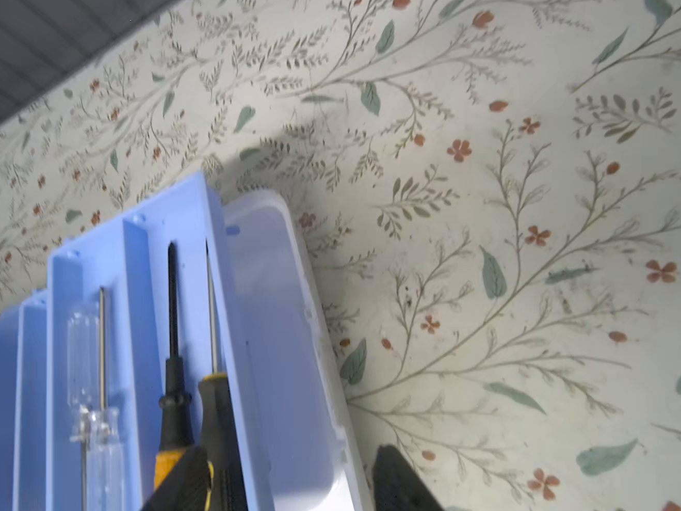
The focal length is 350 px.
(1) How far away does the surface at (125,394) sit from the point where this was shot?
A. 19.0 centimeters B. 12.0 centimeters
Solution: A
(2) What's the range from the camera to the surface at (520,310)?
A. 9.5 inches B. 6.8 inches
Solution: A
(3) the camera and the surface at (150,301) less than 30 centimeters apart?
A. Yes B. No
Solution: A
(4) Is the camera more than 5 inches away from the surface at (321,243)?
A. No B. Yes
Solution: B
